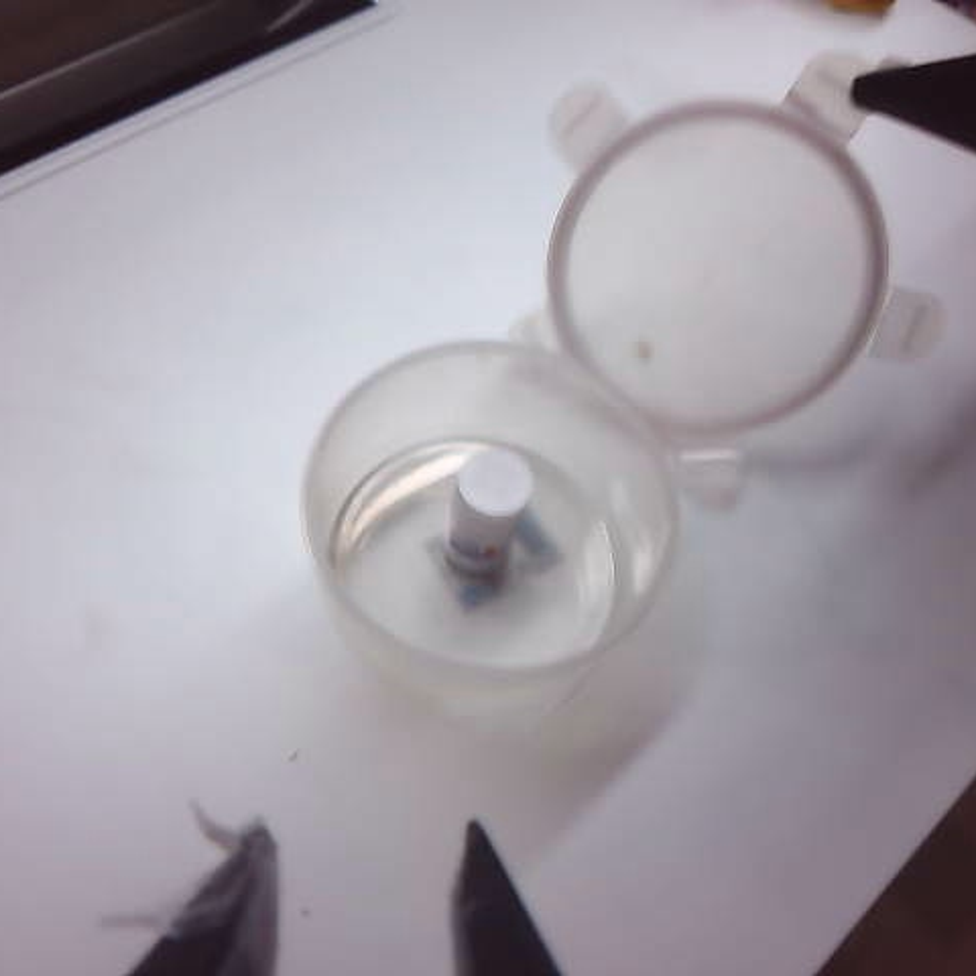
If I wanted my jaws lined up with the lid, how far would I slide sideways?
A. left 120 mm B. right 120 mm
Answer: B
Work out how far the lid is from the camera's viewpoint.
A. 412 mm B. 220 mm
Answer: A
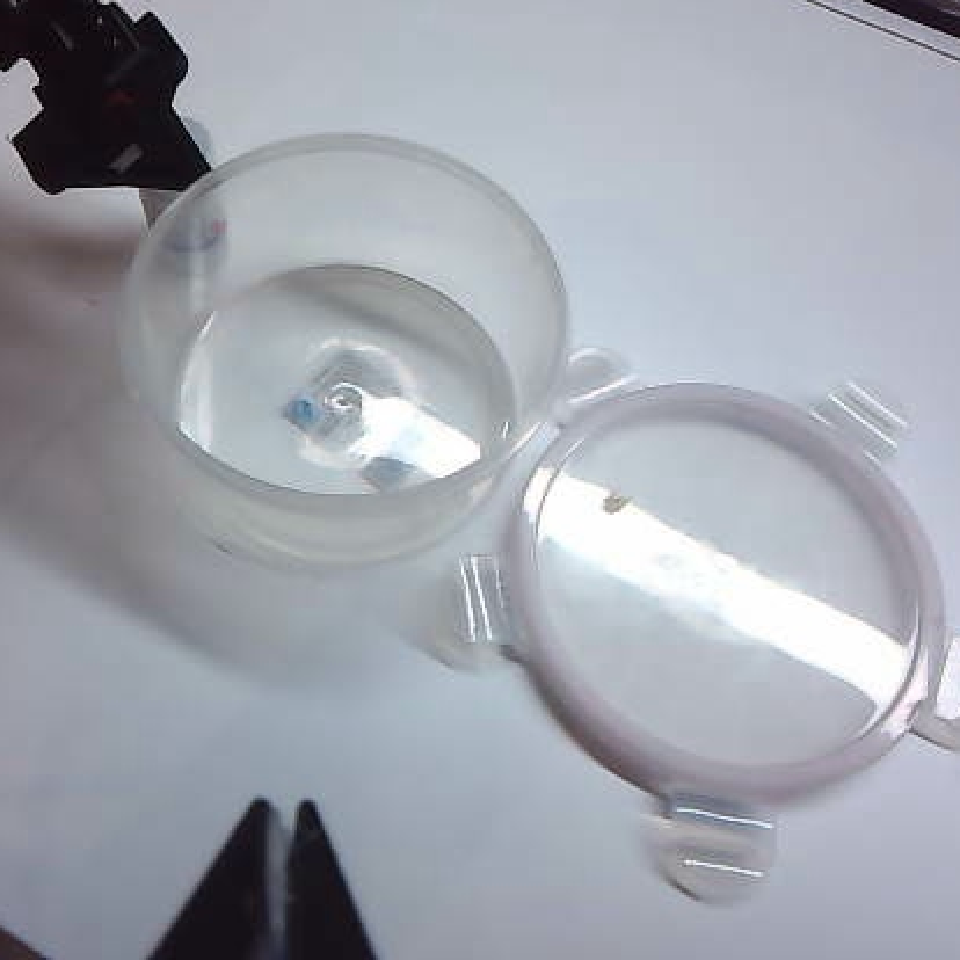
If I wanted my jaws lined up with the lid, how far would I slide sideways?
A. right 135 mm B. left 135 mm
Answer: A
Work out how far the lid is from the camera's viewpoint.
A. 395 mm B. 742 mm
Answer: A
